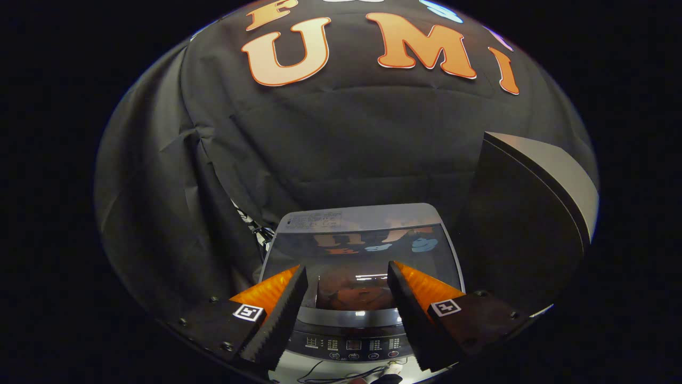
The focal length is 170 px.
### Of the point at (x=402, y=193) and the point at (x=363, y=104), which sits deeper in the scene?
The point at (x=402, y=193).

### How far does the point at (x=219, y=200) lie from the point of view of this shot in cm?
59.5 cm.

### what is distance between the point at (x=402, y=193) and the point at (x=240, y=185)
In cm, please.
67.1 cm.

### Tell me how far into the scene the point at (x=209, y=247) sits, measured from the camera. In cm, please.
53.0 cm.

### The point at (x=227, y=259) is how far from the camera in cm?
62.1 cm.

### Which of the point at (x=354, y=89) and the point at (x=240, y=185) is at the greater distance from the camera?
The point at (x=240, y=185).

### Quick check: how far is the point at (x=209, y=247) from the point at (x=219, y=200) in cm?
23.5 cm.

